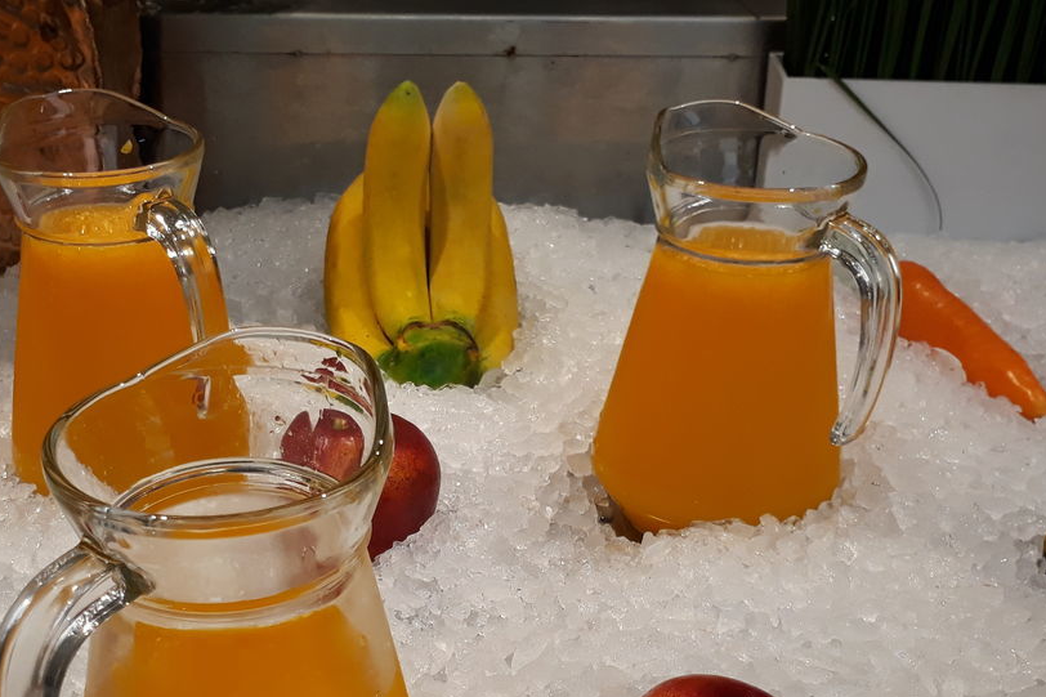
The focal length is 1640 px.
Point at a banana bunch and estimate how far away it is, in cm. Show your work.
Location: (423, 245)
Opposite edges: (412, 83), (425, 383)
Size in pixels = √((425 − 412)² + (383 − 83)²) = 300 px
True size ≈ 15.7 cm
Depth = focal length × true size ÷ size in pixels = 1640 × 15.7 ÷ 300 = 85.8 cm
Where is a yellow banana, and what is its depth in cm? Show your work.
Location: (406, 248)
Opposite edges: (389, 93), (425, 383)
Size in pixels = √((425 − 389)² + (383 − 93)²) = 292 px
True size ≈ 15.1 cm
Depth = focal length × true size ÷ size in pixels = 1640 × 15.1 ÷ 292 = 84.8 cm
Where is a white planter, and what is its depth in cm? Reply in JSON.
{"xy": [1000, 150], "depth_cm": 92.4}
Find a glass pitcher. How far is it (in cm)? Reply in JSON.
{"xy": [224, 675], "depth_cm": 46.3}
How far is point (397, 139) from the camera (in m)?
0.84
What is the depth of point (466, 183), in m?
0.85
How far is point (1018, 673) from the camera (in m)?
0.61
